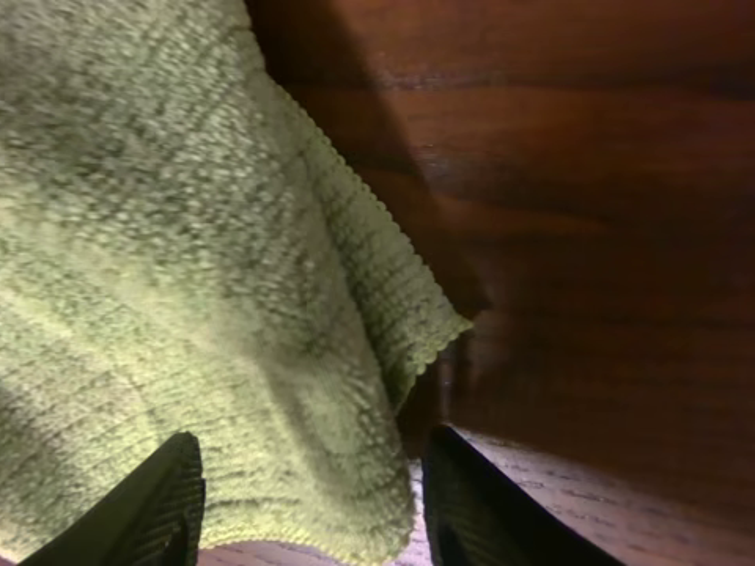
**Question:** In this wrist-cam shot, is the green cloth at column 112, row 266 on the left or the right side of the fingers?
**Answer:** left

**Question:** vertical offset, wrist-cam image, gripper line to the green cloth at column 112, row 266
Measure in cm. Digits only. Count up as positive.
**Answer:** +3.9

